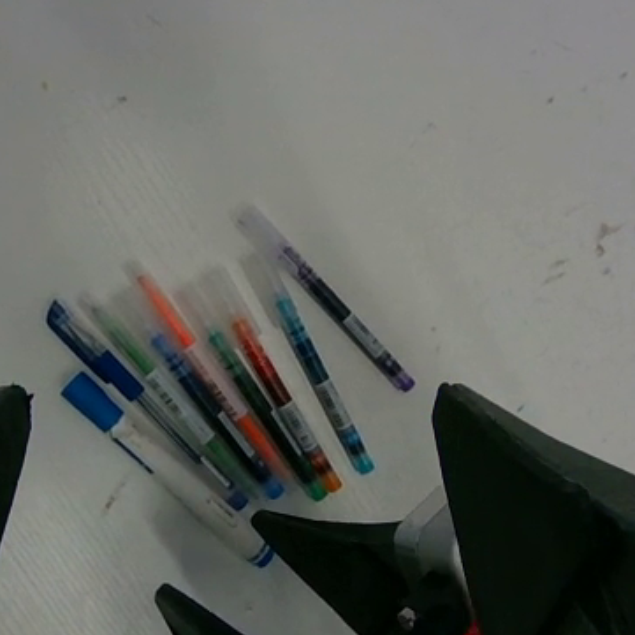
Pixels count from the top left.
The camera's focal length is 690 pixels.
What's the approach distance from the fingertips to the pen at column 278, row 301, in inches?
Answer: 6.8 inches in the pointing direction.
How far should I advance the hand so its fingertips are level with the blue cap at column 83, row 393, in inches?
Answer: Around 4.5 inches to go.
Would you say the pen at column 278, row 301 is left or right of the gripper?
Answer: Right.
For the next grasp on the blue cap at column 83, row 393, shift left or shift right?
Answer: The answer is left.
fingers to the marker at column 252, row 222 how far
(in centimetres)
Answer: Approximately 24.8 centimetres.
